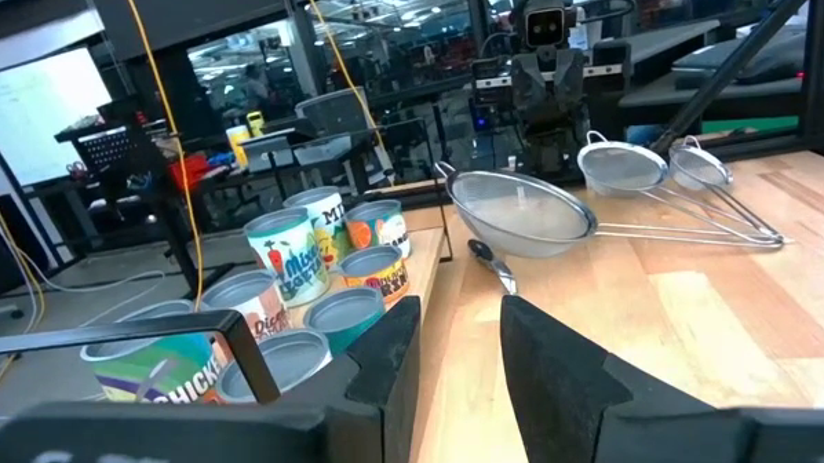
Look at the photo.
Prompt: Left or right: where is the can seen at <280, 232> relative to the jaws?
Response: Left.

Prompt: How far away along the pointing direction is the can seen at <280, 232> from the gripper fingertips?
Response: 0.298 metres.

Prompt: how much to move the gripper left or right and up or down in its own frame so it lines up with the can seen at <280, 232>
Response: 0.140 metres to the left, 0.085 metres down.

